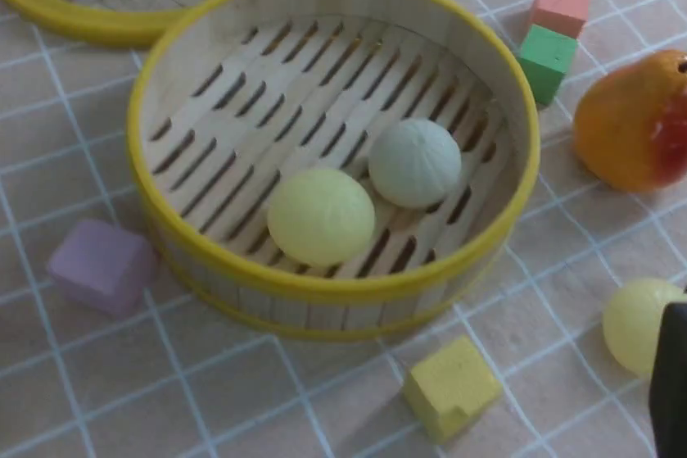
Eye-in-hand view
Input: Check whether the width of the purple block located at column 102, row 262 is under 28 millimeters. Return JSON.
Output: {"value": false}
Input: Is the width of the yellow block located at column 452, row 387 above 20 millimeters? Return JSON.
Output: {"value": true}
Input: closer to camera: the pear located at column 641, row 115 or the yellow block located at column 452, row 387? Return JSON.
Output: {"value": "yellow block"}
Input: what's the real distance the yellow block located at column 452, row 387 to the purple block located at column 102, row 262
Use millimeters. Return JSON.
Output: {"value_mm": 181}
